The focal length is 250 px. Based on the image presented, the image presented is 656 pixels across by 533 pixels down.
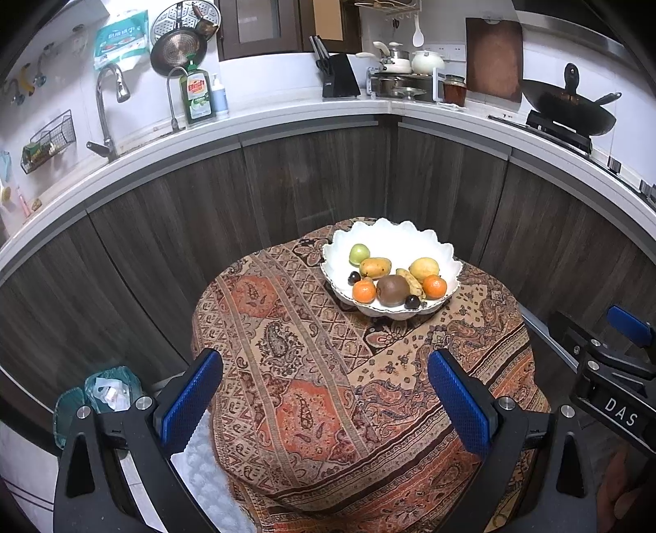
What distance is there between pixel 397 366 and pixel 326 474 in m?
0.203

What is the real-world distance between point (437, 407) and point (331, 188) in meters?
0.600

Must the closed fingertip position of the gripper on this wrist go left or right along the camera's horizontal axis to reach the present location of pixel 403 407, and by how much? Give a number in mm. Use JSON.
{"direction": "right", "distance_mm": 115}

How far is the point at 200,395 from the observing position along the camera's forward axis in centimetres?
7.7

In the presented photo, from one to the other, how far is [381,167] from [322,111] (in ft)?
0.951

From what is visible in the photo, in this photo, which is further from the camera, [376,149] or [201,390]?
[376,149]

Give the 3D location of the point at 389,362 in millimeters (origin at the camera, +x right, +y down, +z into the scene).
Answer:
(104, 137, 385)

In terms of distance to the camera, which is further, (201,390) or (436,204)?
(436,204)

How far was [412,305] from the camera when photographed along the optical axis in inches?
17.27

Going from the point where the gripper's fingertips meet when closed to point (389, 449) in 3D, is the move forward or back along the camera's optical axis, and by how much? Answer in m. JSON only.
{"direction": "forward", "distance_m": 0.148}

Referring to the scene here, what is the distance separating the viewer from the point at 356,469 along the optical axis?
0.261 meters

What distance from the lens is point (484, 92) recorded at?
2.250ft

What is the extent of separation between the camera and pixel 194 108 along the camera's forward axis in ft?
2.217

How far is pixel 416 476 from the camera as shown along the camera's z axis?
0.242 meters

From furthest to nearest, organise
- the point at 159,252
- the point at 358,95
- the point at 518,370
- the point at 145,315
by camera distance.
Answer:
the point at 358,95 > the point at 145,315 > the point at 159,252 > the point at 518,370

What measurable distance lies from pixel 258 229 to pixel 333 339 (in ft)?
1.217

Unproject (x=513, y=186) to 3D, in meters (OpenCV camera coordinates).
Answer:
(0.405, -0.196, 0.405)

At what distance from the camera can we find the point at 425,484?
231 millimetres

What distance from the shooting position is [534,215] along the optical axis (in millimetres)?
383

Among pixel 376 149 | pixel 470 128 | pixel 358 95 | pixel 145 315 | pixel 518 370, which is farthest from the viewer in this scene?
pixel 358 95

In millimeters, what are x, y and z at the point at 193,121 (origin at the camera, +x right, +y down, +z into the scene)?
(-487, -580, 707)

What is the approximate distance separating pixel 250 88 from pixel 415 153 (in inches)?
29.35

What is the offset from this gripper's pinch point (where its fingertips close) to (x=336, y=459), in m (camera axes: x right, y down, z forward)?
(0.015, 0.207, 0.143)

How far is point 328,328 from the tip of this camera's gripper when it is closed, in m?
0.321

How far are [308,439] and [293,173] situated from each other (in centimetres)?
57.7

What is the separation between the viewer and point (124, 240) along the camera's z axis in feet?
1.476

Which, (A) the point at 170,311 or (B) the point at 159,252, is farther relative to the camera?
(A) the point at 170,311
